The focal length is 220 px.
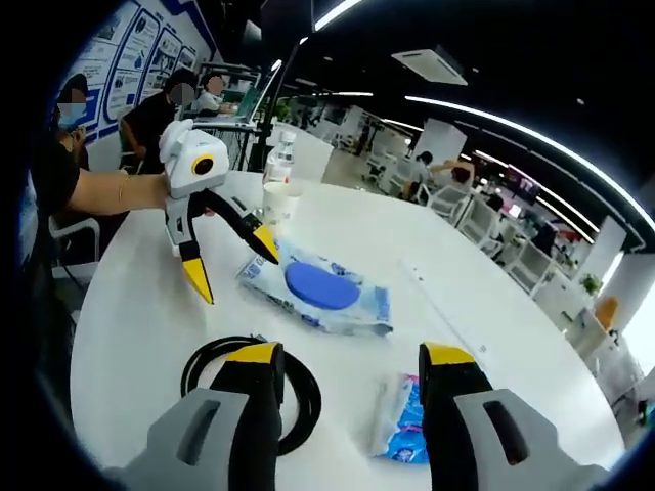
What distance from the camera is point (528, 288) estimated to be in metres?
1.78

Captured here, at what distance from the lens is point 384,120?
4565mm

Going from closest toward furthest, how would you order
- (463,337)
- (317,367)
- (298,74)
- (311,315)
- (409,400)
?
(409,400)
(317,367)
(311,315)
(463,337)
(298,74)

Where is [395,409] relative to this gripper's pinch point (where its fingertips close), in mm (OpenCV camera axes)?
(34, 95, 31)

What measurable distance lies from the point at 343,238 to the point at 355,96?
5.35 meters

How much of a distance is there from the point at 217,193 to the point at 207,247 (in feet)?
0.43

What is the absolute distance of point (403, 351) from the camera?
10.39 inches

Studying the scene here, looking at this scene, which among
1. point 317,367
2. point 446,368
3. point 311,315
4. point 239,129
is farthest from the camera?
point 239,129

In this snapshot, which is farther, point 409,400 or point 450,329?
point 450,329

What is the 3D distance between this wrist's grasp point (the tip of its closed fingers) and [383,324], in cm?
14.7

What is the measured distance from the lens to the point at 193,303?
0.21 m

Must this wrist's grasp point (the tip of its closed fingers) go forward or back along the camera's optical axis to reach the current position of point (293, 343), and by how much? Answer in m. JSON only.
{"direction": "forward", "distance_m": 0.097}

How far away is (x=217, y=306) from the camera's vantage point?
22.4 centimetres

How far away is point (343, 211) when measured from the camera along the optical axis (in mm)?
652

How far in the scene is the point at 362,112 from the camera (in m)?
4.56

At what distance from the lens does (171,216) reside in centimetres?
18.0

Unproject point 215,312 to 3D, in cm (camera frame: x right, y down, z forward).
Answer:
(-15.6, 7.5, 21.6)

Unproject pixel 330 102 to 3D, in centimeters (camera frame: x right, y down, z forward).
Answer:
(-40.5, -358.6, 440.6)

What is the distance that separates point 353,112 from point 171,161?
5.50 meters

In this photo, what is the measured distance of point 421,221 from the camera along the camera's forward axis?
2.906ft

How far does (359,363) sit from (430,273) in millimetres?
332

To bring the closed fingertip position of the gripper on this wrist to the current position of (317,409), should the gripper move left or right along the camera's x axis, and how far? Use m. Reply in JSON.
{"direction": "left", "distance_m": 0.037}

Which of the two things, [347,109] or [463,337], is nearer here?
[463,337]

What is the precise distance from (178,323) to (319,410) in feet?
0.58

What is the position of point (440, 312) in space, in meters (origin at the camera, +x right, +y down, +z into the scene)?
(0.176, 0.118, 0.368)

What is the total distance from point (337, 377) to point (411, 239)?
1.700 ft

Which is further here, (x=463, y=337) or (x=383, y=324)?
(x=463, y=337)
